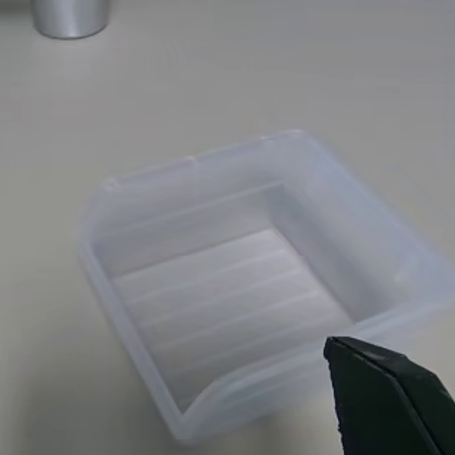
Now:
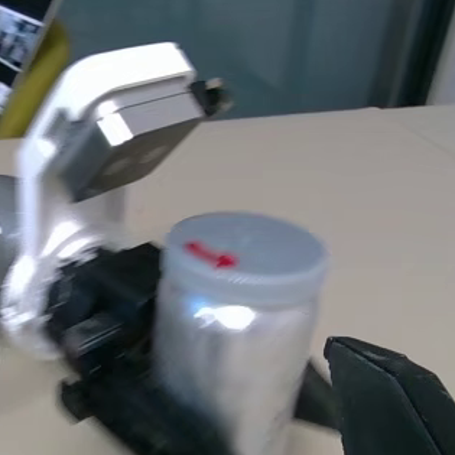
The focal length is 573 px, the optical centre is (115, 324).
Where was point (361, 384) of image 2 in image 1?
on the gripper
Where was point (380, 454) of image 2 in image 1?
on the gripper
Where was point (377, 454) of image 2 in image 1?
on the gripper
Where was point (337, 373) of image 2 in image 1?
on the gripper
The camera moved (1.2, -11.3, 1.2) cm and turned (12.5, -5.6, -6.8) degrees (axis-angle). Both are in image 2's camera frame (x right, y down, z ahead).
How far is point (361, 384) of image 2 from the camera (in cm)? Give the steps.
Match in image 1: it moves with the camera, so can't triangulate
Depth ≈ 10.7 cm
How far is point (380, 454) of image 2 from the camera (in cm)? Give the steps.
Match in image 1: it moves with the camera, so can't triangulate
Depth ≈ 9.8 cm
